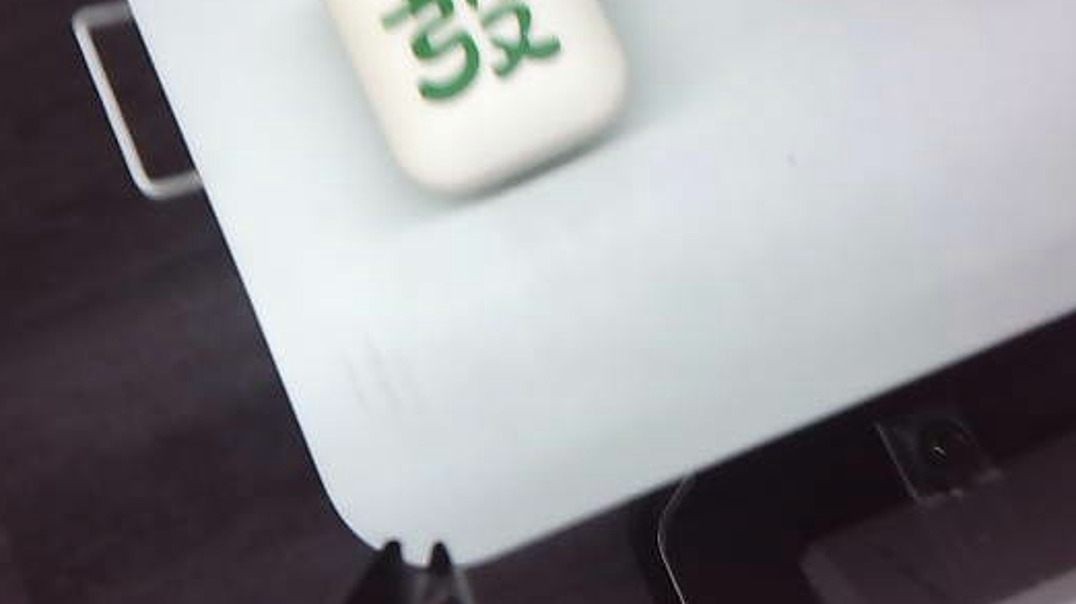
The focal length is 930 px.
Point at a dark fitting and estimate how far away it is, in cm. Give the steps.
Location: (938, 450)
Edges: (898, 470), (971, 431)
Apparent span = √((971 − 898)² + (470 − 431)²) = 83 px
Real span ≈ 7.0 cm
Distance = focal length × real span / apparent span = 930 × 7.0 / 83 = 78.4 cm
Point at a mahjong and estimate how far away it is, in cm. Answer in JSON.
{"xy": [475, 23], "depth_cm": 30.3}
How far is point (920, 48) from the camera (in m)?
0.352
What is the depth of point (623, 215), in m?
0.353
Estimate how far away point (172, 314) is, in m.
1.039
